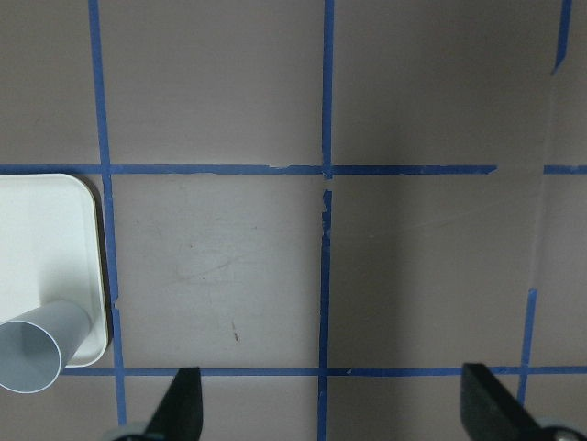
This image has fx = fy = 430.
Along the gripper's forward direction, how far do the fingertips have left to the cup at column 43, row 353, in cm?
28.7 cm
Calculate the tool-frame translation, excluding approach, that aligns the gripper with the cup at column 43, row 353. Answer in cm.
Left 28.9 cm; down 11.8 cm
